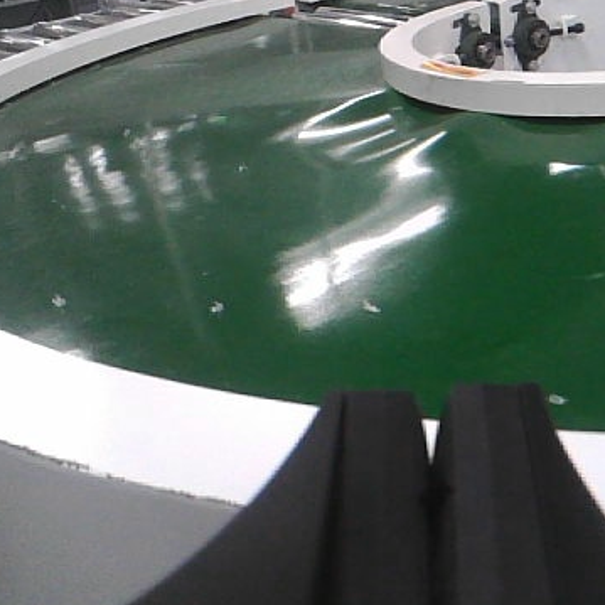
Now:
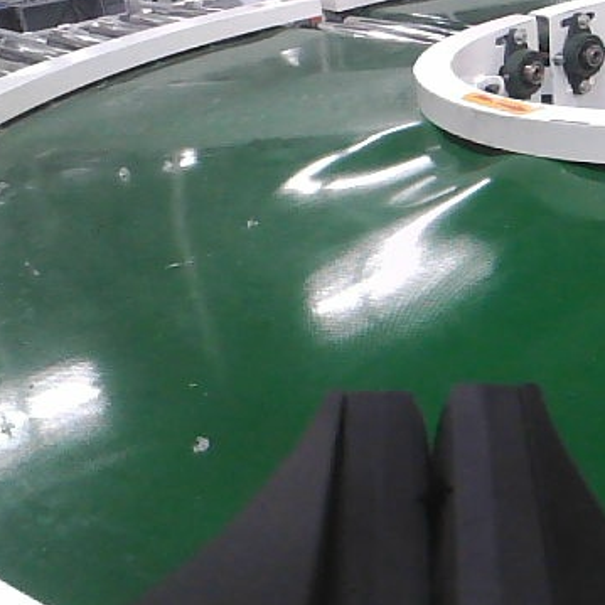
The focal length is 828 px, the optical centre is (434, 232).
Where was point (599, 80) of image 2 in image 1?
[545, 59]
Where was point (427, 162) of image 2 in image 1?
[387, 119]
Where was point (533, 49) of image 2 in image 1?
[485, 31]
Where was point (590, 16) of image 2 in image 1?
[537, 2]
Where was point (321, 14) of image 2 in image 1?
[294, 5]
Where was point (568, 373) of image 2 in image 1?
[494, 256]
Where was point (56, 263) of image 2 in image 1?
[76, 201]
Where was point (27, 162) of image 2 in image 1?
[35, 129]
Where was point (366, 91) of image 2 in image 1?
[336, 68]
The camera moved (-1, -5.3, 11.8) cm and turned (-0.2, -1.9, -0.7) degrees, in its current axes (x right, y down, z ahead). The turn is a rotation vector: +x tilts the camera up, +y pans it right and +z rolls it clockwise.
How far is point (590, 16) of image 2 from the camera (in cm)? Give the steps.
Match in image 1: (537, 2)
Lens distortion: small
With the camera's turn undone = (537, 2) rotated by (0.2, 1.9, 0.7) degrees = (568, -1)
Disparity in x = 568 - 590 = -22 px
Pixels from centre = 568 - 434 = 134 px
Depth = (focal length * move right - pixels from centre * move ahead) / disparity = (828 * (-1) - 134 * 11.8) / (-22) = (-828 - 1581.2) / (-22) = -2409.2 / (-22) = 109.5 cm
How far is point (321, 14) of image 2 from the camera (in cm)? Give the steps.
Match in image 1: (294, 5)
Lens distortion: small
With the camera's turn undone = (294, 5) rotated by (0.2, 1.9, 0.7) degrees = (325, 2)
Disparity in y = 2 - 14 = -12 px
Pixels from centre = 2 - 232 = -230 px
Depth = (focal length * move down - pixels from centre * move ahead) / disparity = (828 * (-5.3) - (-230) * 11.8) / (-12) = (-4388.4 - (-2714)) / (-12) = -1674.4 / (-12) = 139.5 cm
